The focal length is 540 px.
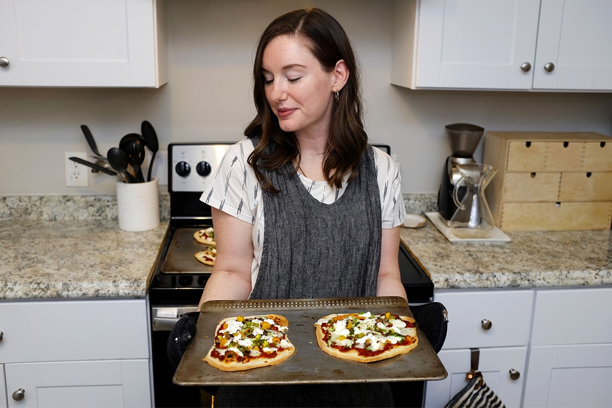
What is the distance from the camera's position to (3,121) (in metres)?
2.03

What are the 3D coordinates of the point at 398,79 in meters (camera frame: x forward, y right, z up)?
(2.01, 0.34, 0.46)

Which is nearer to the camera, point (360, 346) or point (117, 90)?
point (360, 346)

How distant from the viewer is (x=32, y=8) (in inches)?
64.3

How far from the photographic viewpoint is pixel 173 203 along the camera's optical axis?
82.0 inches

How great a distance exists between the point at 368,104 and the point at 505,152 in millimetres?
545

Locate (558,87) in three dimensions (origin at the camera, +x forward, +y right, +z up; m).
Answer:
(1.85, 0.86, 0.40)

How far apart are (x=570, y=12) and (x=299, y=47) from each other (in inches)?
42.3

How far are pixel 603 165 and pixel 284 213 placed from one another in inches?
52.2

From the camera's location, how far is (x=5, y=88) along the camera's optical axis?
6.57 feet

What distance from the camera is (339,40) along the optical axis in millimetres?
1302

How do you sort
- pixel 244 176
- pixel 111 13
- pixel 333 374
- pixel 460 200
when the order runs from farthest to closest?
pixel 460 200 → pixel 111 13 → pixel 244 176 → pixel 333 374

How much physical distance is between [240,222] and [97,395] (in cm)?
76

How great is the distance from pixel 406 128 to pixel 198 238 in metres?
0.94

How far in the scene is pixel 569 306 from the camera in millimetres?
1723

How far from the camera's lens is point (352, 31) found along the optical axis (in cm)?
206

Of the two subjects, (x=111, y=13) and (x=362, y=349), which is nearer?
(x=362, y=349)

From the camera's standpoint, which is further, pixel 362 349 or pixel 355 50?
pixel 355 50

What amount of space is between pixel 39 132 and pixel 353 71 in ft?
4.36

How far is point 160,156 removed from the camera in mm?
2105

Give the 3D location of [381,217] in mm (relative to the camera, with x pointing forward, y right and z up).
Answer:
(1411, 196, -36)

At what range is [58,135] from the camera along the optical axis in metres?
2.06

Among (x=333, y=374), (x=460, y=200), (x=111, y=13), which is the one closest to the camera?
(x=333, y=374)
